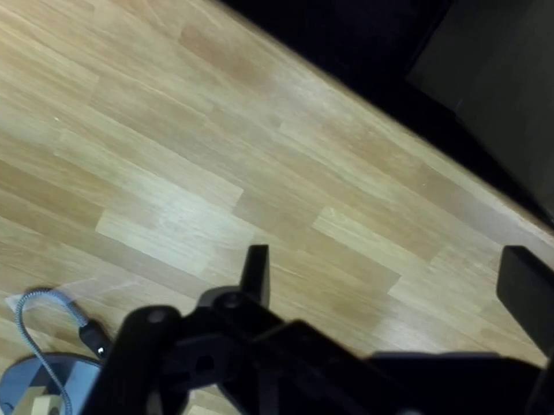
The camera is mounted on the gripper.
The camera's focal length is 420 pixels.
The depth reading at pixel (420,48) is 1025 mm.
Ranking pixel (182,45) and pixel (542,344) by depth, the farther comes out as pixel (182,45).
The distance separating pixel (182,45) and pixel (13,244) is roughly 244 mm.
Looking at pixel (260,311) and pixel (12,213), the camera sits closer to pixel (260,311).
